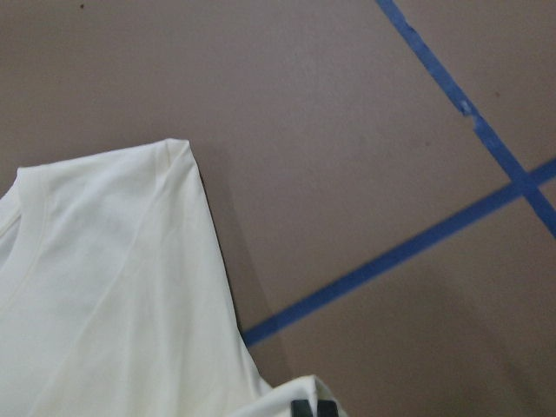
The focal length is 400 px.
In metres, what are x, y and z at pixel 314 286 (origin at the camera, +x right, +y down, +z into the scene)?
(0.022, 0.051, 0.257)

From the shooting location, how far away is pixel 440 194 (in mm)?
254

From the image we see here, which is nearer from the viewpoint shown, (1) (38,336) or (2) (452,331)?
(2) (452,331)

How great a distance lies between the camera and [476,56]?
10.65 inches

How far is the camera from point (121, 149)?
1.024 feet

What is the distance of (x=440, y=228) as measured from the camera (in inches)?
9.78

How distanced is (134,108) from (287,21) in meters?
0.139

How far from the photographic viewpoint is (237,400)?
246mm

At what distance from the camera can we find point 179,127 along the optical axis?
31.0 centimetres

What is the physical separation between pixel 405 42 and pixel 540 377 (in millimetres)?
227

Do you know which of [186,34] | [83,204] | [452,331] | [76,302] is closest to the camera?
[452,331]

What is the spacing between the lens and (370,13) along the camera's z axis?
0.297 meters

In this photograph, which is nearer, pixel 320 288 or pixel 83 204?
pixel 320 288

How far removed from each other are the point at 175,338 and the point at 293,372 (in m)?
0.080

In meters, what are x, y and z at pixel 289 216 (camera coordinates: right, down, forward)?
(0.007, 0.006, 0.272)

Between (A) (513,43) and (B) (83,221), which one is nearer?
(A) (513,43)

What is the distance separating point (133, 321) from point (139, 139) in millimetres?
137

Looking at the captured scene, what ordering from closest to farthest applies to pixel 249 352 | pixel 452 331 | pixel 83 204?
pixel 452 331, pixel 249 352, pixel 83 204

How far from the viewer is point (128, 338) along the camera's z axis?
270 mm

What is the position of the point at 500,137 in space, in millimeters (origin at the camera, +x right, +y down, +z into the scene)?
(140, -44, 254)

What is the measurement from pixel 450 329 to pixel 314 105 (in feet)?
0.562

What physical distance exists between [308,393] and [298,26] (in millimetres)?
261

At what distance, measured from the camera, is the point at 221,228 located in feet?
0.923
